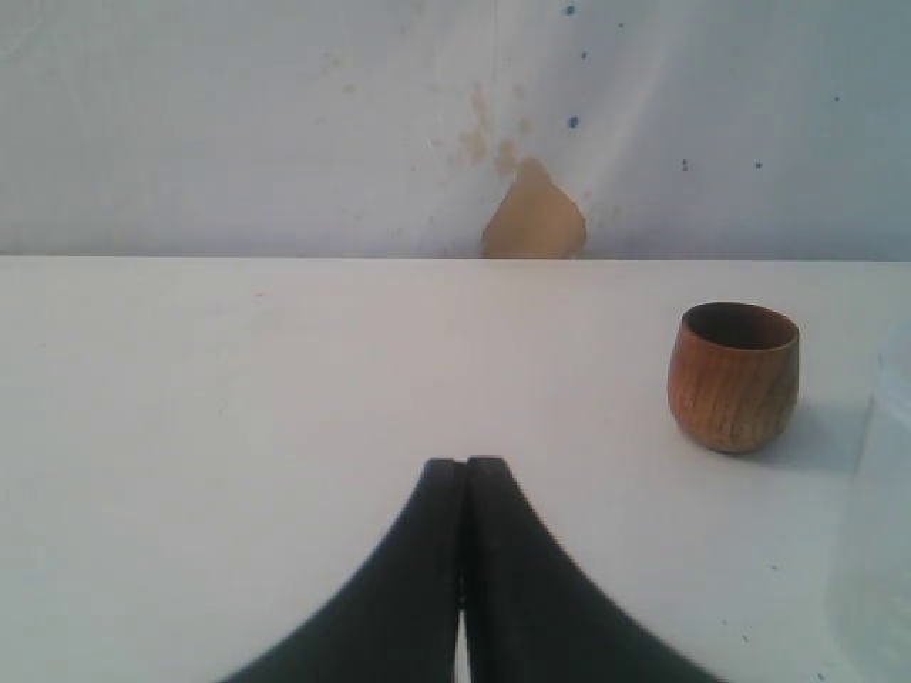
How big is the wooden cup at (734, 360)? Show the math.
Real size ≈ 8.3 cm
Opposite edges: (725, 453), (741, 303)
Apparent size = √((741 − 725)² + (453 − 303)²) = 151 px
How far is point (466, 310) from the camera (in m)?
0.553
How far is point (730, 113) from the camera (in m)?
0.597
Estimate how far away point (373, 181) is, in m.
0.652
